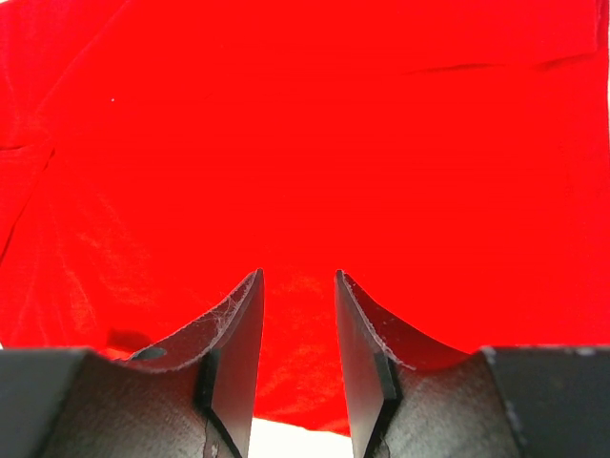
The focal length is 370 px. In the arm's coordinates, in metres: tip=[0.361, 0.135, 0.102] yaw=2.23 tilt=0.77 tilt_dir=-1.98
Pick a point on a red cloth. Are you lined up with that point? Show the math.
Red cloth: at (414, 147)
Going straight down, the gripper lands at: (360, 235)
Gap right in the picture ≈ 0.029 m
Gap up in the picture ≈ 0.052 m
Picture right, in the arm's axes = (cos(yaw), sin(yaw)) = (cos(2.23), sin(2.23)) = (-0.612, 0.790)
Picture up, in the arm's axes = (-sin(yaw), cos(yaw)) = (-0.790, -0.612)
Move = gap right × picture right + gap up × picture up = 0.029 × (-0.612, 0.790) + 0.052 × (-0.790, -0.612) = (-0.059, -0.009) m
New position = tip + move = (0.361, 0.135) + (-0.059, -0.009) = (0.302, 0.126) m
Distance to move = √((-0.059)² + (-0.009)²) = 0.060 m
Lined up (within 0.02 m)? 0.060 ≥ 0.02, so no
